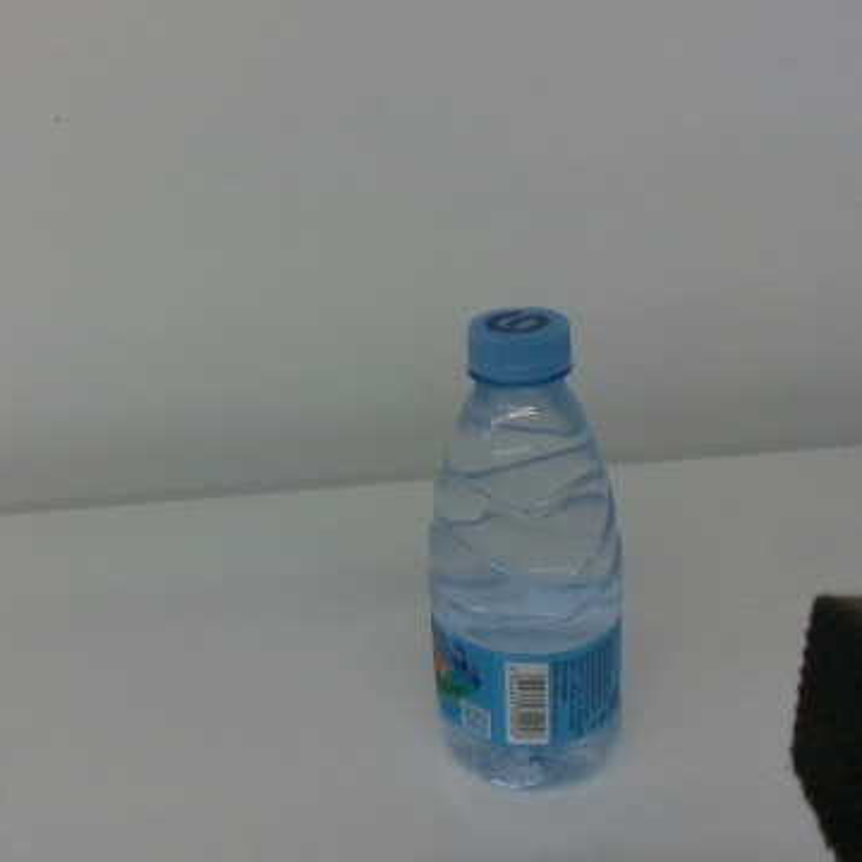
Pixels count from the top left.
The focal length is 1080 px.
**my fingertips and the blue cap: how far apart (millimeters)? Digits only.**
209

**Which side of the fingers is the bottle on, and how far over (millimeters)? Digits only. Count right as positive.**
52

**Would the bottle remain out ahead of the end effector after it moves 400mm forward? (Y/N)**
N

